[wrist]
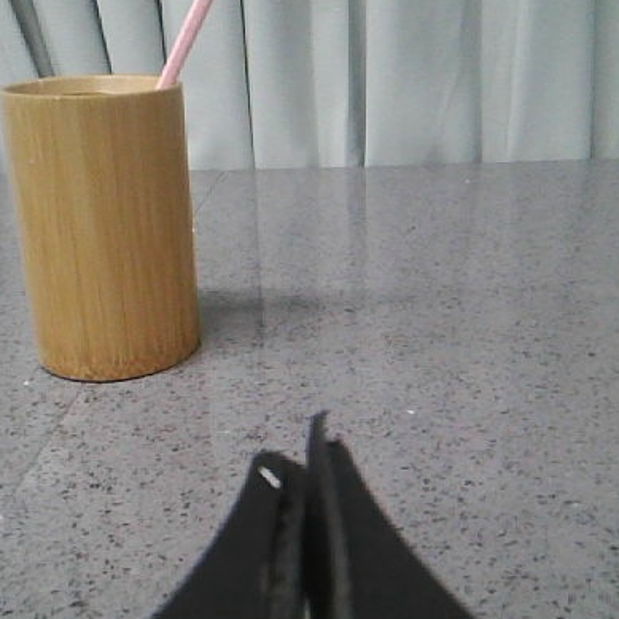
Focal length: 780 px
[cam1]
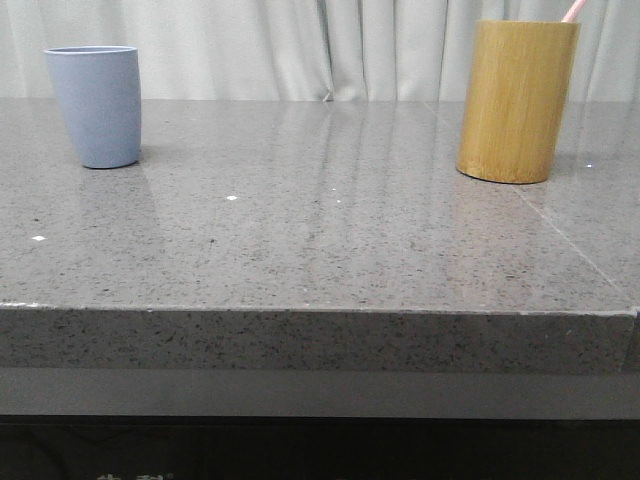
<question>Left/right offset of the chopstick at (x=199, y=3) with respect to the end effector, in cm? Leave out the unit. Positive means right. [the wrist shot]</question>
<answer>-4.3</answer>
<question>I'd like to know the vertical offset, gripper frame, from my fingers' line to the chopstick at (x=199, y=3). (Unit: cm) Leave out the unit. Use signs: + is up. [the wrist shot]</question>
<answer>6.9</answer>
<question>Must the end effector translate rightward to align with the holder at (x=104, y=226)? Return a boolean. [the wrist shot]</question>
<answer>False</answer>
